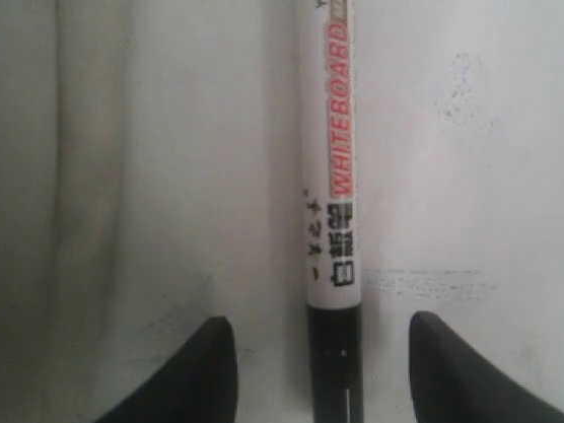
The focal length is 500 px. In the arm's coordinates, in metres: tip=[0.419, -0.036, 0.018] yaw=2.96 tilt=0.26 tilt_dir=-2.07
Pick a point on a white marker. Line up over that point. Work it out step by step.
White marker: pixel (333, 203)
Going straight down, the gripper lands at: (316, 354)
Gap right in the image ≈ 0.003 m
Gap up in the image ≈ 0.038 m
Image right, in the arm's axes = (cos(yaw), sin(yaw)) = (cos(2.96), sin(2.96)) = (-0.984, 0.181)
Image up, in the arm's axes = (-sin(yaw), cos(yaw)) = (-0.181, -0.984)
Move = gap right * image right + gap up * image up = 0.003 * (-0.984, 0.181) + 0.038 * (-0.181, -0.984) = (-0.010, -0.037) m
New position = tip + move = (0.419, -0.036) + (-0.010, -0.037) = (0.409, -0.073) m
Length of the move = sqrt((-0.010)^2 + (-0.037)^2) = 0.038 m
Lined up already (within 0.02 m)? 0.038 >= 0.02, so no
